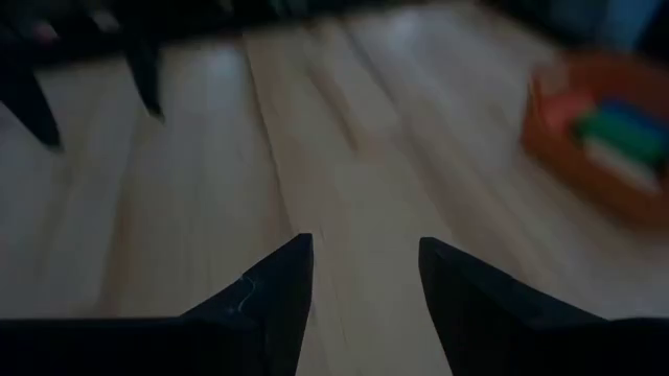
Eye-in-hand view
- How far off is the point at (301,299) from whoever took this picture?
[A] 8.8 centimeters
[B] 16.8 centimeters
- [A] 8.8 centimeters
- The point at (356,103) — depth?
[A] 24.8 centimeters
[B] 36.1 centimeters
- [B] 36.1 centimeters
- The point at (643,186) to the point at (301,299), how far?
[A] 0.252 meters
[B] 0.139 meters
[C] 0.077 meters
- [A] 0.252 meters
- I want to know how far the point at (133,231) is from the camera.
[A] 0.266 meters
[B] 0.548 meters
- [A] 0.266 meters
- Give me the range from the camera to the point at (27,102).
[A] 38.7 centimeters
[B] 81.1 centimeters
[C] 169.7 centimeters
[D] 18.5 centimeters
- [D] 18.5 centimeters
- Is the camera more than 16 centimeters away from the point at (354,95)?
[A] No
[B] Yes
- [B] Yes
